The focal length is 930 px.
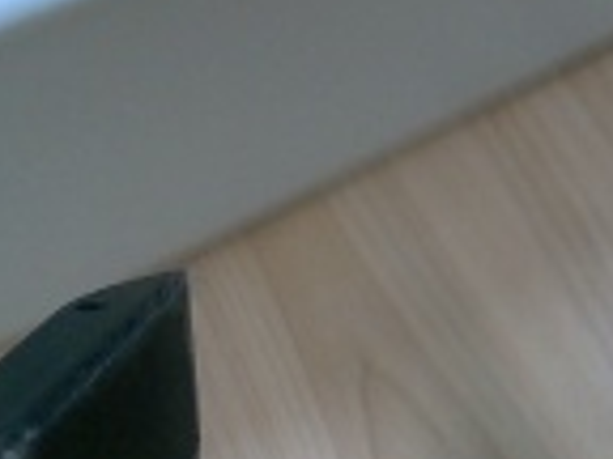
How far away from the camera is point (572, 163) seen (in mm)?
211

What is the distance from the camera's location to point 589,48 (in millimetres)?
219

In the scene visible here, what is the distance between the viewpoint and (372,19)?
18.2 cm

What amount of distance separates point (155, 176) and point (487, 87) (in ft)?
0.26

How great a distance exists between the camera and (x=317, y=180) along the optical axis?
0.22 metres

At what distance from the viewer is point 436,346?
0.20m

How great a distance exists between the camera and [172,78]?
0.17 m

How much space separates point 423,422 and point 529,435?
2.2cm

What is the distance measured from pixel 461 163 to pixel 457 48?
0.03 m

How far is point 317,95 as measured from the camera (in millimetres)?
193

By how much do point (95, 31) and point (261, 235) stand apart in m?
0.07

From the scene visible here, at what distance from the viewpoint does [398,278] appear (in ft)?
0.68

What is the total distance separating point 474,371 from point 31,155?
9.6 centimetres

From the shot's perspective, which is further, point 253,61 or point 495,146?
point 495,146

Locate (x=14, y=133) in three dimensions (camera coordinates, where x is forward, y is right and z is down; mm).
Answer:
(170, -49, -16)

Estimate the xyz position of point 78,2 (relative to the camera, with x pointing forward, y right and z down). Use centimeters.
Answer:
(15.3, -3.4, -3.5)

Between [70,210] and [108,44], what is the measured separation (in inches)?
1.68

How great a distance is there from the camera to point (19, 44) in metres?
0.15

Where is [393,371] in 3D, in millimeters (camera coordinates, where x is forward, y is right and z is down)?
(198, 19, 31)
